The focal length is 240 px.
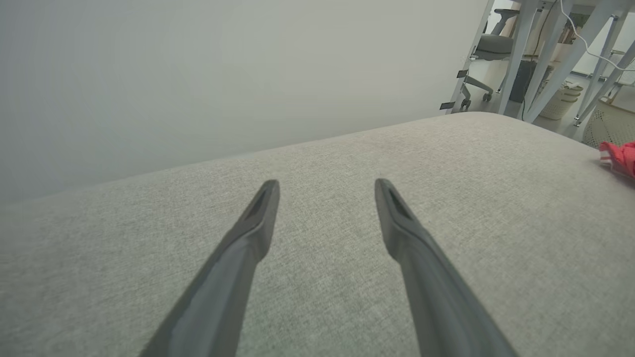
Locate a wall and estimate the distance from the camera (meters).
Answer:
(198, 75), 0.380 meters

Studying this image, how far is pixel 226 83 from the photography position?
40.6 centimetres

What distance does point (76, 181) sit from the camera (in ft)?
1.212

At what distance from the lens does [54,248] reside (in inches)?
5.28

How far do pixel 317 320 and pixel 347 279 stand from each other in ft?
0.095

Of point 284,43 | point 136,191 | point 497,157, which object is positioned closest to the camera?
point 136,191

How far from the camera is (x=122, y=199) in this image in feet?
0.588

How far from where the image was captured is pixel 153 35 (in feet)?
1.065

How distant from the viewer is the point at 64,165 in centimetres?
35.1

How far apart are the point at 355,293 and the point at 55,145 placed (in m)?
0.462

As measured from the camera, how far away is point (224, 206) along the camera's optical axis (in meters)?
0.179

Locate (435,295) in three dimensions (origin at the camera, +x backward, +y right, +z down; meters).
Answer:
(-0.061, 0.030, 0.032)

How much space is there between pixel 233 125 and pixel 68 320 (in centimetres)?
38.4

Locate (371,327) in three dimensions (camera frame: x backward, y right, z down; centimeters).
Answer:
(-11.5, 2.7, 7.6)

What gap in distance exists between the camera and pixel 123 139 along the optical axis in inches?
14.77

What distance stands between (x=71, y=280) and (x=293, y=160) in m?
0.181

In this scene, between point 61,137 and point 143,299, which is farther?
point 61,137

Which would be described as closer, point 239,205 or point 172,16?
point 239,205
